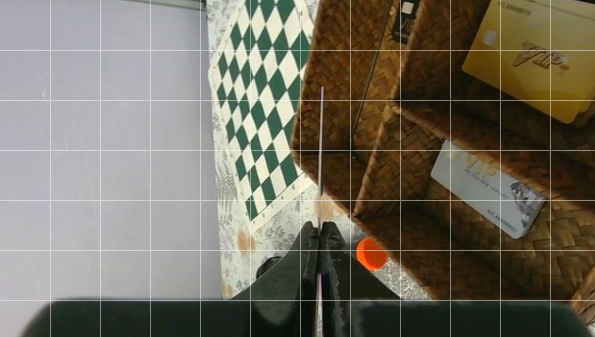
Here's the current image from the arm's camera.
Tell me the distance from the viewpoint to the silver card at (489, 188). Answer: 10.8 in
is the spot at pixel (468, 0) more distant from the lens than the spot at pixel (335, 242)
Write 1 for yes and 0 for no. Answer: 1
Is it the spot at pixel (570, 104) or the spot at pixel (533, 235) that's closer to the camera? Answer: the spot at pixel (570, 104)
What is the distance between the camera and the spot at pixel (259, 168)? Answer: 24.6 in
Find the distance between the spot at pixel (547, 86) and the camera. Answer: 8.9 in
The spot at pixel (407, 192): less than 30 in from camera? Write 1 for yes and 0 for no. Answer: 1
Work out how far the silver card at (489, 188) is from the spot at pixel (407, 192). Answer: 2.6 in
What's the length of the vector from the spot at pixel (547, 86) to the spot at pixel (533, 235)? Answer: 3.9 in
